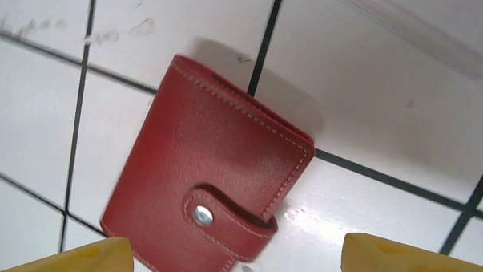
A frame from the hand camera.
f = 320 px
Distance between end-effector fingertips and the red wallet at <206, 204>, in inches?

1.9in

